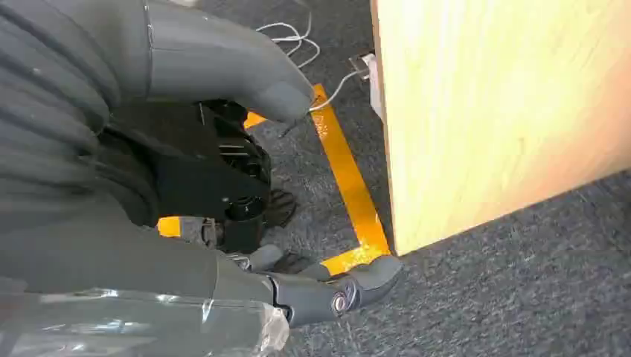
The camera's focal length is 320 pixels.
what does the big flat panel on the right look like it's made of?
light wood or wood-look board
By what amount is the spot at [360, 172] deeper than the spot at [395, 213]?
about 316 millimetres
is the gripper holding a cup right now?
no
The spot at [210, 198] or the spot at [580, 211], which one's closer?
the spot at [210, 198]
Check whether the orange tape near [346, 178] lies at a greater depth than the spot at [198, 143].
yes
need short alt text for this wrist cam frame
Grey robot hand over carpet beside a wooden panel
